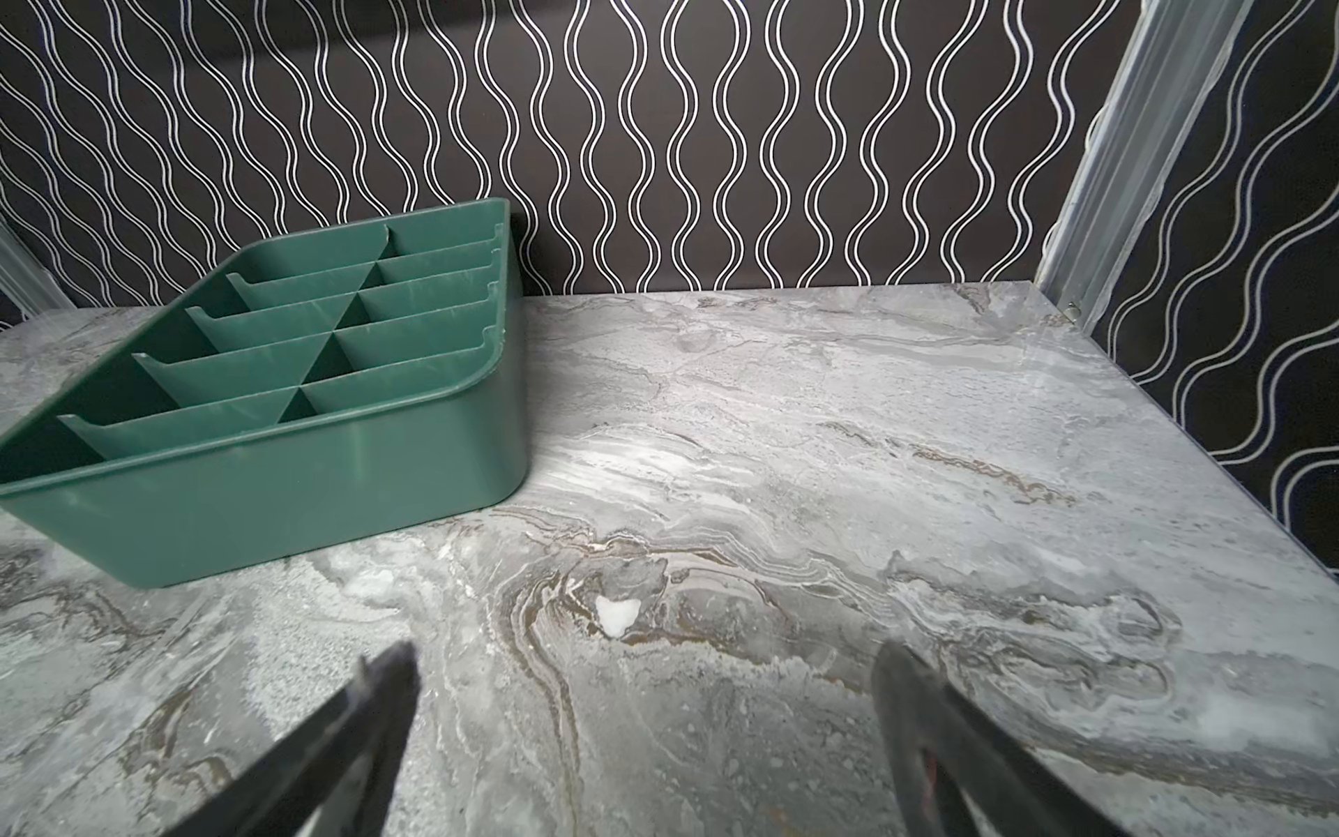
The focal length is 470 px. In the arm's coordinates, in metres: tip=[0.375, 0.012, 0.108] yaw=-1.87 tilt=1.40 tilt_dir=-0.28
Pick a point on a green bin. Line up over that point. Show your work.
Green bin: pixel (244, 480)
Going straight down, the gripper lands at: (669, 833)
Offset right in the picture ~ -0.194 m
Offset up in the picture ~ 0.117 m
Picture right, in the arm's axes = (cos(yaw), sin(yaw)) = (cos(-1.87), sin(-1.87)) = (-0.295, -0.956)
Picture up, in the arm's axes = (-sin(yaw), cos(yaw)) = (0.956, -0.295)
Move = offset right * picture right + offset up * picture up = -0.194 * (-0.295, -0.956) + 0.117 * (0.956, -0.295) = (0.169, 0.151) m
Target = tip + move = (0.375, 0.012) + (0.169, 0.151) = (0.544, 0.163) m
Length of the move = sqrt(0.169**2 + 0.151**2) = 0.227 m
Lined up already (within 0.02 m)? 0.227 >= 0.02, so no
